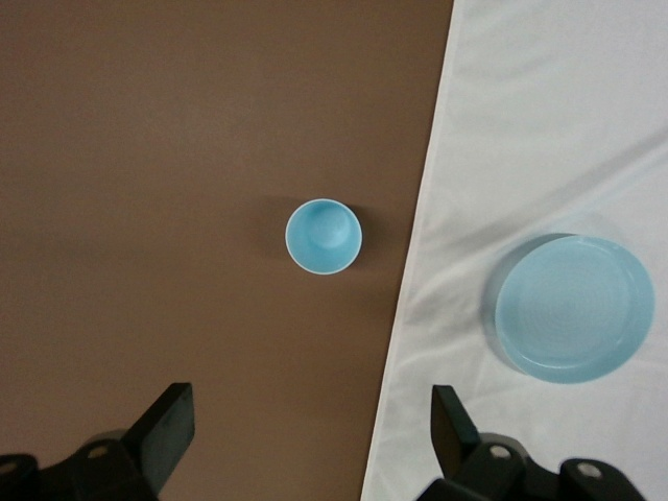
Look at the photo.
<question>Can you tell how far pixel (625, 82) is from the camera, in centimeters? Tell me briefly.</question>
<answer>It's roughly 44.1 centimetres from the lens.</answer>
<question>please estimate depth for pixel (216, 355)
(Unit: centimeters) Tell me briefly.</question>
<answer>I'd say 52.0 centimetres.</answer>
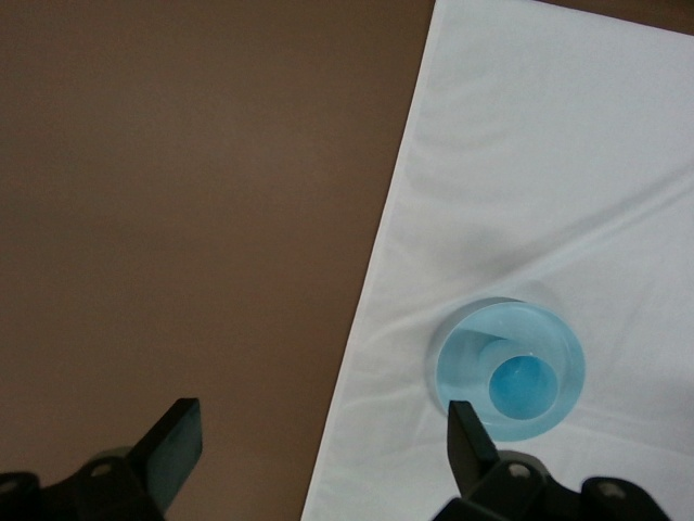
<question>Can you tell how far pixel (244, 203) is from the camera, in centimeters? Tell me briefly.</question>
<answer>It's roughly 51.9 centimetres from the lens.</answer>
<question>please estimate depth for pixel (127, 208)
(Unit: centimeters) Tell me briefly.</question>
<answer>I'd say 52.7 centimetres.</answer>
